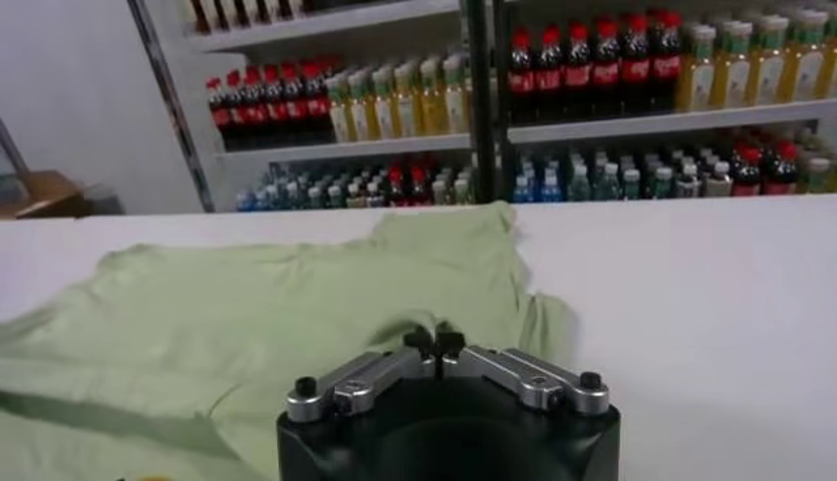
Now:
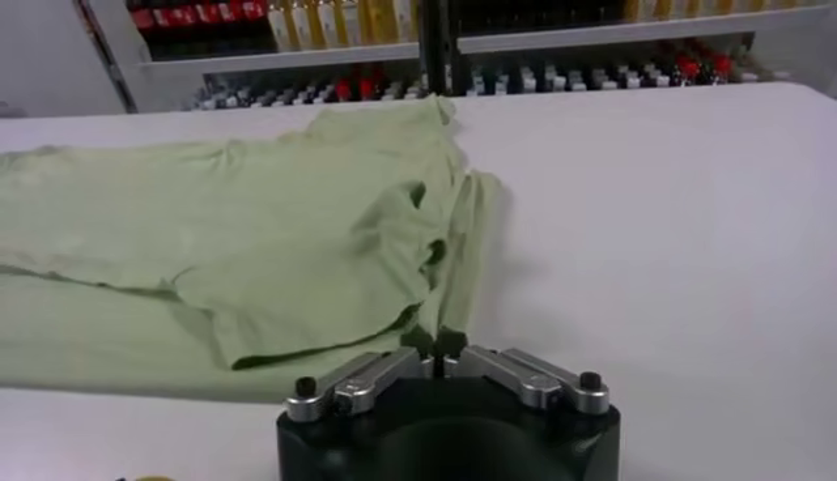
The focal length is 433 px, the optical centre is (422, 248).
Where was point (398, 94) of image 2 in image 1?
[448, 180]
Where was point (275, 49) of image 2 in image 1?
[335, 140]
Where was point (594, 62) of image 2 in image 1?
[646, 146]
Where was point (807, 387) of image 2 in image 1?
out of view
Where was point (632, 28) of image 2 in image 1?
[684, 117]
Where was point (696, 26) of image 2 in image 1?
[753, 115]
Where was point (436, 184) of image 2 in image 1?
[499, 304]
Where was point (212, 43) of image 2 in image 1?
[279, 136]
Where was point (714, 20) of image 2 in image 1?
[773, 108]
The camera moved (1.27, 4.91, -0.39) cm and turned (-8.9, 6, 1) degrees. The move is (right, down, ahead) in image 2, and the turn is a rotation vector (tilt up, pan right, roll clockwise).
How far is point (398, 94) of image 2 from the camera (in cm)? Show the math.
Same point in image 1: (448, 180)
Lens distortion: small
Without the rotation = (448, 180) rotated by (8.9, -6, -1) degrees = (401, 109)
Disparity in y = 109 - 94 = 15 px
Pixels from centre = 109 - 248 = -139 px
Depth = (focal length * move down - pixels from centre * move ahead) / disparity = (433 * 4.91 - (-139) * (-0.39)) / 15 = (2126.03 - 54.21) / 15 = 2071.82 / 15 = 138.1 cm
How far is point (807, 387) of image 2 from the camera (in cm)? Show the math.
Same point in image 1: out of view, so can't triangulate
Depth ≈ 21.7 cm
